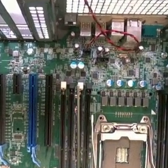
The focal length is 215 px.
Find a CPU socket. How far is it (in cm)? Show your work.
Pixel: (123, 153)
Endpoints: (94, 156), (148, 156)
Span in the image = 148 − 94 = 54 px
Actual span ≈ 6.8 cm
Depth = focal length × actual span ÷ span in the image = 215 × 6.8 ÷ 54 = 27.1 cm
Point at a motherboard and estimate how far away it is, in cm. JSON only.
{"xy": [17, 129], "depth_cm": 27.8}
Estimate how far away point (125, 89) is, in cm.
27.4
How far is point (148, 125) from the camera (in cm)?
27.0
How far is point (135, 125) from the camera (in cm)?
27.2
